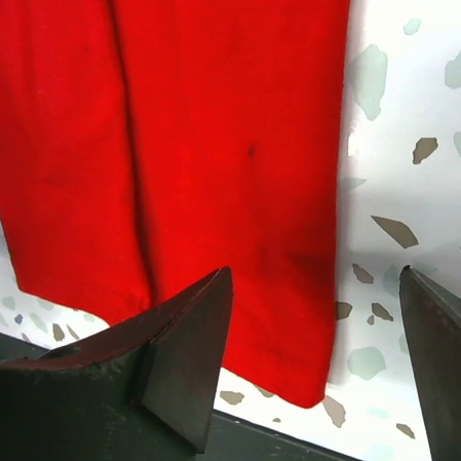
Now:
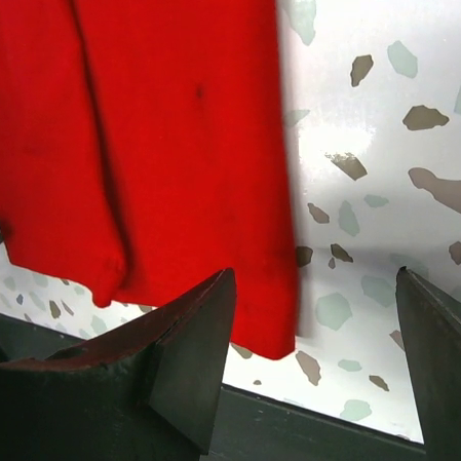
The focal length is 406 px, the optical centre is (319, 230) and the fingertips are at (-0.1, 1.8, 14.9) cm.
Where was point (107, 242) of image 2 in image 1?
[132, 280]
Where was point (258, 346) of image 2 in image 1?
[288, 392]
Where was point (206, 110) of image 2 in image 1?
[257, 168]
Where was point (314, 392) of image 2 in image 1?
[337, 434]
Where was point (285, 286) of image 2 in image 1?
[322, 337]
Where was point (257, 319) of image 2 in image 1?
[290, 368]
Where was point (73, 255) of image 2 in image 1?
[88, 286]
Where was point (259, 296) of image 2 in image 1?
[295, 346]
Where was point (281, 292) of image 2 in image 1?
[318, 342]
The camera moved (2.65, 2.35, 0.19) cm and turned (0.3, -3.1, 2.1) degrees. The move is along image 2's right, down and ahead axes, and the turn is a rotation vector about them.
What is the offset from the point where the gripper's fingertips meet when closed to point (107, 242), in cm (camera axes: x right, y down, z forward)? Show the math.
Match in image 1: (132, 280)
Lens distortion: small
Corrected for the turn = (132, 280) rotated by (-0.3, 3.1, -2.1) degrees = (160, 287)
Parallax in x = 160 - 107 = 53 px
Pixels from centre = 160 - 319 = -159 px
Depth = (focal length * move right - pixels from centre * move ahead) / parallax = (406 * 2.65 - (-159) * 0.19) / 53 = (1075.9 - (-30.21)) / 53 = 1106.11 / 53 = 20.9 cm
Right of the camera = (x - centre x) * depth / focal length = (107 - 319) * 20.9 / 406 = -10.9 cm
Down from the camera = (y - centre y) * depth / focal length = (242 - 230) * 20.9 / 406 = 0.6 cm
Offset = (right, down, depth) - fingertips = (-10.9, 0.6, 20.9) - (-0.1, 1.8, 14.9) = (-10.8, -1.2, 6.0) cm
Is that point where the fingertips would close? no
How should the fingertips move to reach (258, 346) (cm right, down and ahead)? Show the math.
Match in image 1: (288, 392)
Lens distortion: small
Corrected for the turn = (288, 392) rotated by (-0.3, 3.1, -2.1) degrees = (316, 395)
Parallax in x = 316 - 258 = 58 px
Pixels from centre = 316 - 319 = -3 px
Depth = (focal length * move right - pixels from centre * move ahead) / parallax = (406 * 2.65 - (-3) * 0.19) / 58 = (1075.9 - (-0.57)) / 58 = 1076.47 / 58 = 18.6 cm
Right of the camera = (x - centre x) * depth / focal length = (258 - 319) * 18.6 / 406 = -2.8 cm
Down from the camera = (y - centre y) * depth / focal length = (346 - 230) * 18.6 / 406 = 5.3 cm
Offset = (right, down, depth) - fingertips = (-2.8, 5.3, 18.6) - (-0.1, 1.8, 14.9) = (-2.7, 3.5, 3.7) cm
Is that point where the fingertips would close? no
